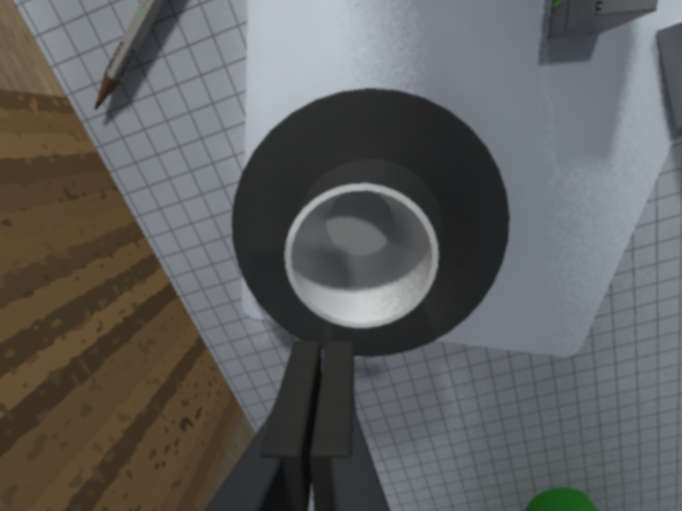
[request] Figure out whether the cup located at (362, 255) lies left or right of the hand.
(A) left (B) right
[reply] B
[request] How close are the fingertips to the plate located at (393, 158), distance-wise?
(A) 3.5in (B) 6.3in
[reply] B
[request] I want to touch the spot at pixel (347, 162). How should I move, in my own frame?
(A) right: 0.1in, then up: 1.9in, then forward: 5.9in (B) right: 0.1in, then down: 1.9in, then forward: 5.9in
[reply] A
[request] What is the forward (approach-axis) distance from the jaw tips to the cup located at (362, 255)?
(A) 2.8in (B) 5.7in
[reply] B
